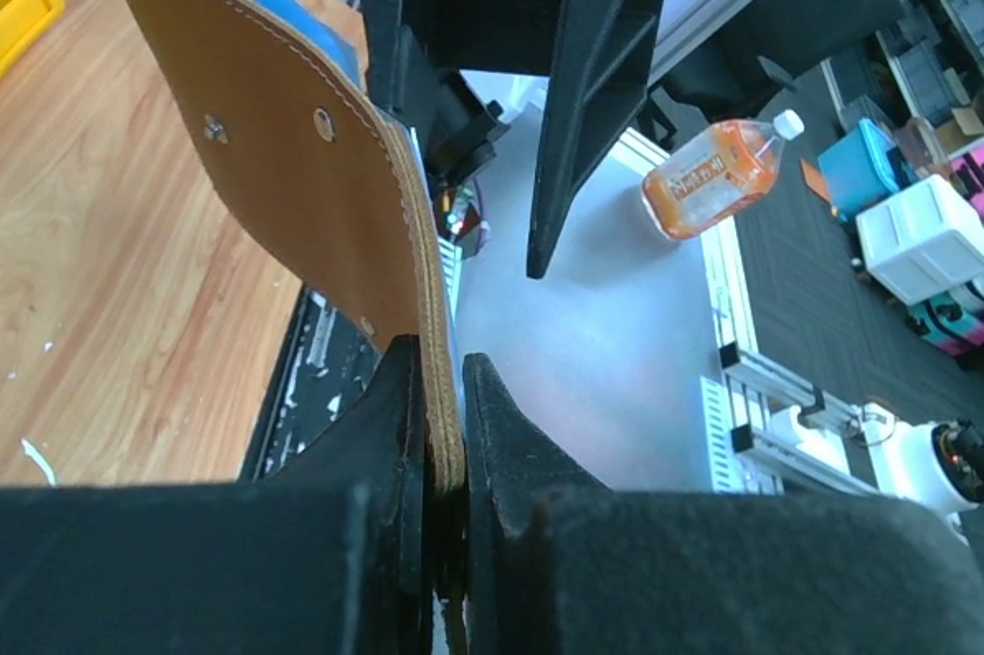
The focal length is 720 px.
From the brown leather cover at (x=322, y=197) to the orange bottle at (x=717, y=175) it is 30.7 inches.
